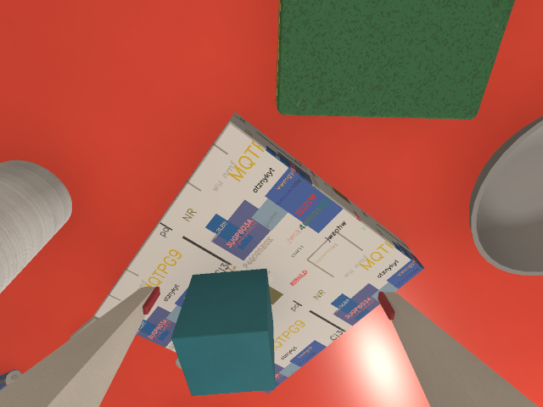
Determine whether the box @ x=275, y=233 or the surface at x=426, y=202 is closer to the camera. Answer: box @ x=275, y=233
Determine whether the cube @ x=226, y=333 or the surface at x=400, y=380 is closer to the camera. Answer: cube @ x=226, y=333
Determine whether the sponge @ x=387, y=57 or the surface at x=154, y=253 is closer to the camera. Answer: sponge @ x=387, y=57
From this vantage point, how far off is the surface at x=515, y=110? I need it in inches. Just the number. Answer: 6.8
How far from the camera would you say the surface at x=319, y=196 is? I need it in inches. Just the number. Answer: 6.4
